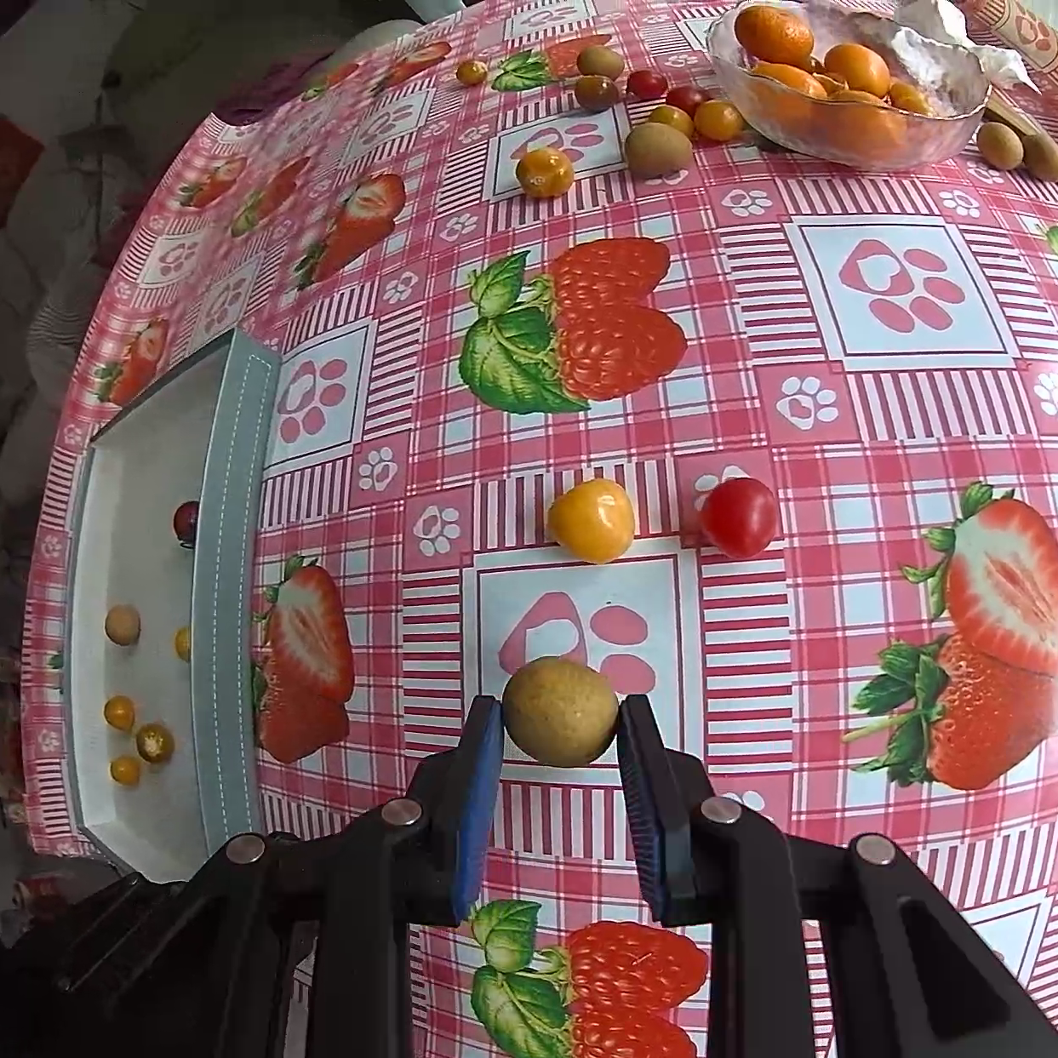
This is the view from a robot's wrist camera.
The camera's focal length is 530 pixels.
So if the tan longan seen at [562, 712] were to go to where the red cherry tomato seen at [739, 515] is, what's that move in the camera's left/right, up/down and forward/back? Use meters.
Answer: right by 0.045 metres, up by 0.045 metres, forward by 0.017 metres
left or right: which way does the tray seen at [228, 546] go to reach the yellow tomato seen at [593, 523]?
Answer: right
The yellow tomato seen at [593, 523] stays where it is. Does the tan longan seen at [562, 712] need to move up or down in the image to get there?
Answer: up
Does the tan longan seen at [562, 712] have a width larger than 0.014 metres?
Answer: yep
